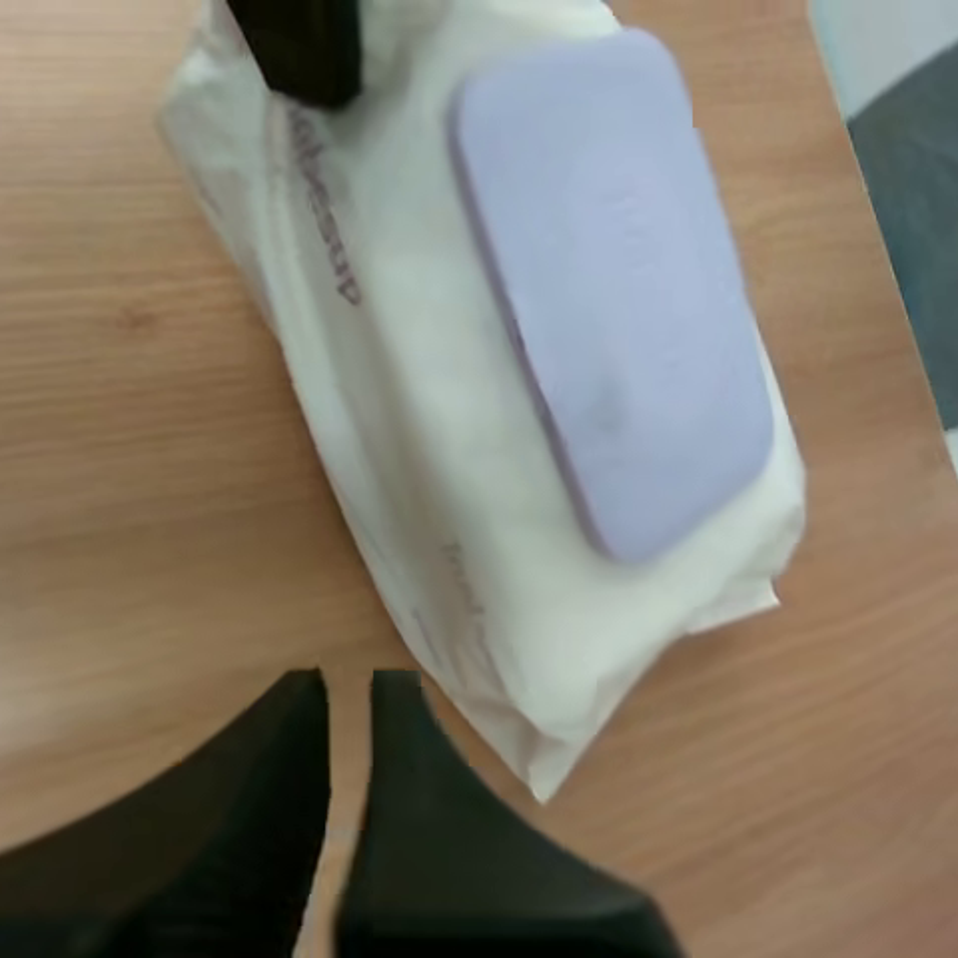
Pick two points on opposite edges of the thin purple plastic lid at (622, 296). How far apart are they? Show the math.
Physical size ~ 11.1 cm
Edge pixels: (546, 49), (694, 529)
Apparent size = sqrt((694 - 546)**2 + (529 - 49)**2) = 502 px
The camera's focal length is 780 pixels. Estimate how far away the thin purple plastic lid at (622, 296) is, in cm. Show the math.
Depth = focal length * physical size / apparent size = 780 * 11.1 / 502 = 17.2 cm
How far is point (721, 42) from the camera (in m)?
0.336
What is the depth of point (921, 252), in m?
0.341
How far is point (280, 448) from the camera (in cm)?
23.0
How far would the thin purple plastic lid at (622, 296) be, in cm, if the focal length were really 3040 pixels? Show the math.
Depth = focal length * physical size / apparent size = 3040 * 11.1 / 502 = 67.2 cm
